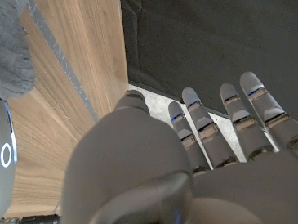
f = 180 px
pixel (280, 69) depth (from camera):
18.4 inches
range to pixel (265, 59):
18.3 inches
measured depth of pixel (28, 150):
14.5 inches
